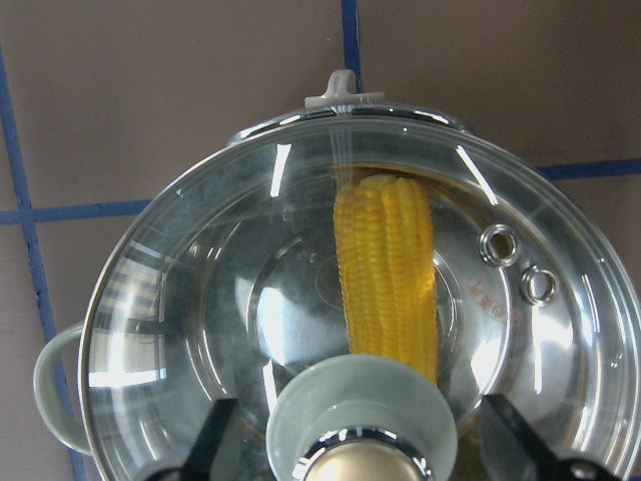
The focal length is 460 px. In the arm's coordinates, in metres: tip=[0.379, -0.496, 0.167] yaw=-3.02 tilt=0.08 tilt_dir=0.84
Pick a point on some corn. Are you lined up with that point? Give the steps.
Corn: pixel (382, 214)
Going straight down, the gripper lands at: (357, 411)
Gap right in the image ≈ 0.012 m
Gap up in the image ≈ 0.061 m
Image right, in the arm's axes = (cos(yaw), sin(yaw)) = (cos(-3.02), sin(-3.02)) = (-0.993, -0.121)
Image up, in the arm's axes = (-sin(yaw), cos(yaw)) = (0.121, -0.993)
Move = gap right * image right + gap up * image up = 0.012 * (-0.993, -0.121) + 0.061 * (0.121, -0.993) = (-0.005, -0.062) m
Target = tip + move = (0.379, -0.496) + (-0.005, -0.062) = (0.374, -0.558) m
Distance to move = sqrt((-0.005)^2 + (-0.062)^2) = 0.062 m
Lined up (within 0.02 m)? 0.062 >= 0.02, so no
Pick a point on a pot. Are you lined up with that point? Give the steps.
Pot: pixel (216, 303)
Going straight down, the gripper lands at: (357, 411)
Gap right in the image ≈ -0.081 m
Gap up in the image ≈ 0.007 m
Image right, in the arm's axes = (cos(yaw), sin(yaw)) = (cos(-3.02), sin(-3.02)) = (-0.993, -0.121)
Image up, in the arm's axes = (-sin(yaw), cos(yaw)) = (0.121, -0.993)
Move = gap right * image right + gap up * image up = -0.081 * (-0.993, -0.121) + 0.007 * (0.121, -0.993) = (0.081, 0.003) m
Target = tip + move = (0.379, -0.496) + (0.081, 0.003) = (0.460, -0.493) m
Distance to move = sqrt(0.081^2 + 0.003^2) = 0.081 m
Lined up (within 0.02 m)? 0.081 >= 0.02, so no
